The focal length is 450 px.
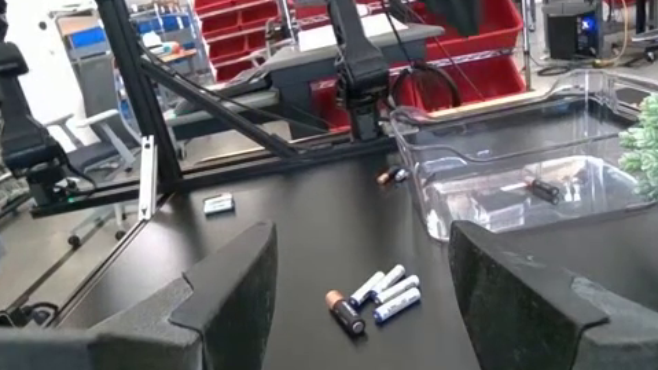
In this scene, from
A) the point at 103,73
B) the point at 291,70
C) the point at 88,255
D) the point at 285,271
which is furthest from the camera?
the point at 103,73

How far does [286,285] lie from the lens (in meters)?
0.43

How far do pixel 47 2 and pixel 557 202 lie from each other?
4358mm

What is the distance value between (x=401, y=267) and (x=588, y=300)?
0.34 meters

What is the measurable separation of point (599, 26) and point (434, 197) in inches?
148.72

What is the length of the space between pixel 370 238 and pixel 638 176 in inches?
9.58

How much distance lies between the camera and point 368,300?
379 mm

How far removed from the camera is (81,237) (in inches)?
25.60

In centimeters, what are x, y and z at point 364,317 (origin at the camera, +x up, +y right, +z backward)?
(-10.6, 2.9, -36.3)

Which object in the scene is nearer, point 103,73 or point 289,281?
point 289,281

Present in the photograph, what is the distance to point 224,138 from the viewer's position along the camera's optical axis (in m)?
0.99

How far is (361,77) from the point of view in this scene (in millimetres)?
689

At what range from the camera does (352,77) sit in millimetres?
690

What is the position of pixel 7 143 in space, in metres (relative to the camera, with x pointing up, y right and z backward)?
(0.068, -0.532, -0.717)

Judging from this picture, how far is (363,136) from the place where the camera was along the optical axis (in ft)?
2.41

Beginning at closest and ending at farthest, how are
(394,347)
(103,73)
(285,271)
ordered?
(394,347) < (285,271) < (103,73)

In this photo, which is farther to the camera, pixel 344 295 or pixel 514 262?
pixel 344 295

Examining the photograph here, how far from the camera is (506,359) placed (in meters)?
0.08

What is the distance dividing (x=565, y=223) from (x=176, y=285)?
43.1 centimetres

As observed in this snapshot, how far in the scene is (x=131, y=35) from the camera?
679mm

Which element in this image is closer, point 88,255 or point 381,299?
point 381,299

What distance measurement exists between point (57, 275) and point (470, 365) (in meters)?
0.50

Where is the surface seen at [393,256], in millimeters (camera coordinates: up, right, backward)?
(-69, 62, -435)
